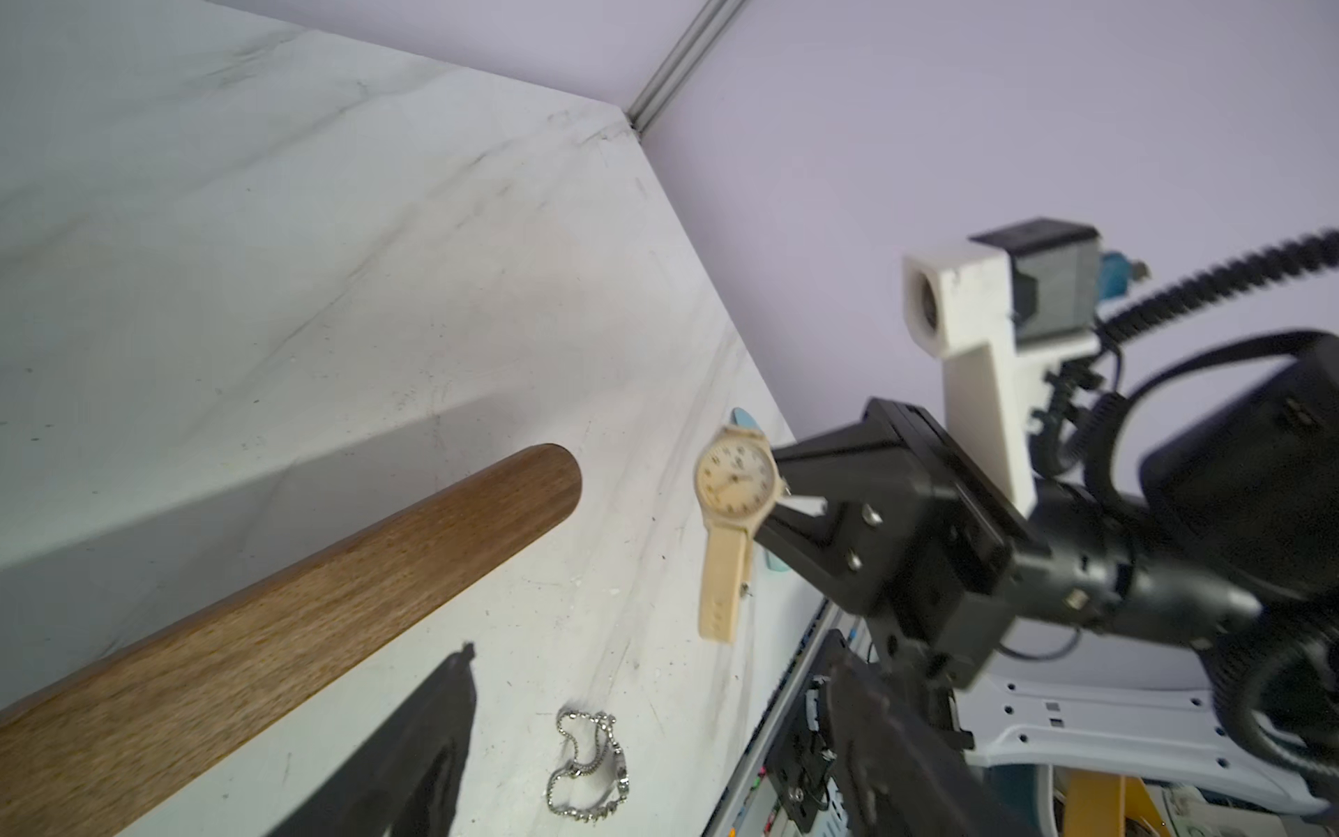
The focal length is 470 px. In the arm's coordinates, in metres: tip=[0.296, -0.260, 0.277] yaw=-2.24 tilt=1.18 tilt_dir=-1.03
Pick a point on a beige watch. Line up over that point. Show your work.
Beige watch: at (736, 480)
Spot straight below the gripper: (358, 720)
Error right in the image ≈ 0.058 m
Error up in the image ≈ 0.068 m
Image right, in the arm's axes = (cos(yaw), sin(yaw)) = (cos(-2.24), sin(-2.24)) = (-0.620, -0.784)
Image up, in the arm's axes = (-sin(yaw), cos(yaw)) = (0.784, -0.620)
Move = error right · image right + error up · image up = 0.058 · (-0.620, -0.784) + 0.068 · (0.784, -0.620) = (0.017, -0.088) m
Goal = tip + move = (0.296, -0.260) + (0.017, -0.088) = (0.313, -0.348) m
Length of the move = √(0.017² + (-0.088)²) = 0.090 m
Lined up before the move (within 0.02 m)? 0.090 ≥ 0.02, so no
